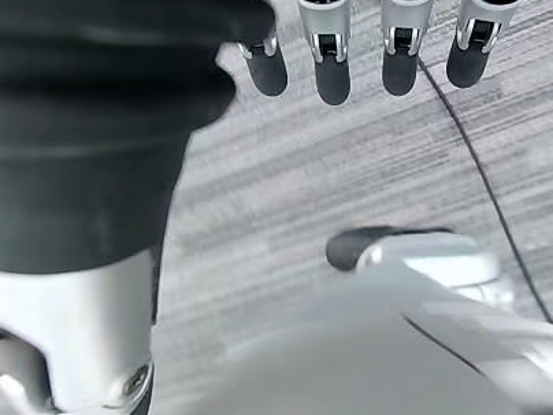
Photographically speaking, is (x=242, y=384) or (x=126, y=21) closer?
(x=126, y=21)

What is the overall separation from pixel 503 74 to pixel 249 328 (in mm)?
514

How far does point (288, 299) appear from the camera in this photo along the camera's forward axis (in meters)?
0.653

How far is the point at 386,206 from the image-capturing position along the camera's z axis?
1.981ft

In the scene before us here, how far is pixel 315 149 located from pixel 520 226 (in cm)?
30.2

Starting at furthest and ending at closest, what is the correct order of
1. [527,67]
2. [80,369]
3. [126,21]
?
[527,67]
[80,369]
[126,21]

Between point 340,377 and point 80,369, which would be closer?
point 80,369

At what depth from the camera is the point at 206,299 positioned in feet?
2.265

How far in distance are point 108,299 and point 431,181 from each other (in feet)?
1.870

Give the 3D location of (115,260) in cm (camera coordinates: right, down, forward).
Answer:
(-2.4, 0.8, 6.9)

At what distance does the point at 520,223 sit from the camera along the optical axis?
555 mm

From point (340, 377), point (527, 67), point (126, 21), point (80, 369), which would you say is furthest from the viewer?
point (527, 67)

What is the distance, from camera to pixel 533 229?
551mm

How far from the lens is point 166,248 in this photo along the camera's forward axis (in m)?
0.706

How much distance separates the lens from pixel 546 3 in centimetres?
53.2

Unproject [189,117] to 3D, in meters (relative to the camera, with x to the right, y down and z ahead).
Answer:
(-0.013, -0.013, 0.064)

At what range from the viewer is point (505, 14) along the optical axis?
0.428ft

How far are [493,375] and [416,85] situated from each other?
0.505 meters

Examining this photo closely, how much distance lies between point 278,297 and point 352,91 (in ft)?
1.066

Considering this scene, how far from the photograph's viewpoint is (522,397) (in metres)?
0.140

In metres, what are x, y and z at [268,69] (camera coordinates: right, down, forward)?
(-0.003, -0.054, 0.166)

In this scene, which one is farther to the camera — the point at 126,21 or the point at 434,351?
the point at 434,351

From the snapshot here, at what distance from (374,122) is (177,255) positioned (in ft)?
1.204
